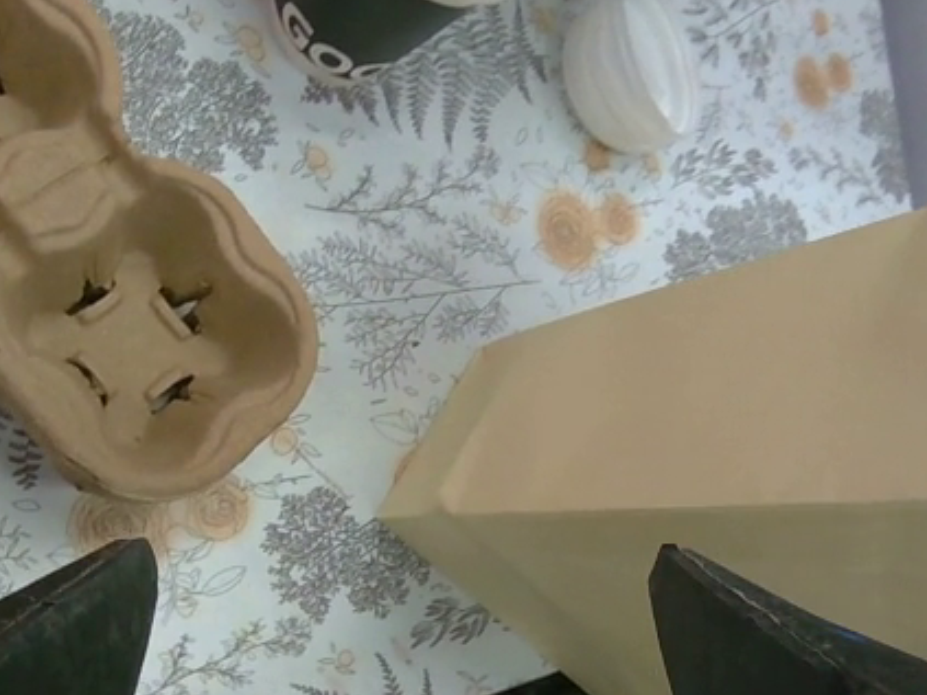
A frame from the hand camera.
1. In which direction, right or left, would the white lid located at x=632, y=71 travel across the frame if it were brought toward the middle?
left
2. To get the tan paper bag located at x=875, y=417 more centred, should the arm rotate the camera a bit left?
no
